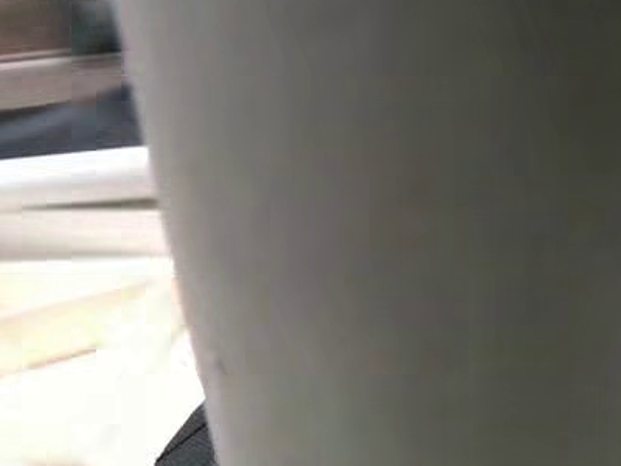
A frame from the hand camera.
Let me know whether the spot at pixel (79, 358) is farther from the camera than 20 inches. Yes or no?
No.
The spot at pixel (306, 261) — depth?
4.6 centimetres.
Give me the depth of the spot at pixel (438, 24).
3.7 centimetres.
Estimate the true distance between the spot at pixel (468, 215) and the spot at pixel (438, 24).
1.2 centimetres.
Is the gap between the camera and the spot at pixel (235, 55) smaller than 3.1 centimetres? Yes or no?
No.
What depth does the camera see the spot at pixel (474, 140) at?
3.9 centimetres.
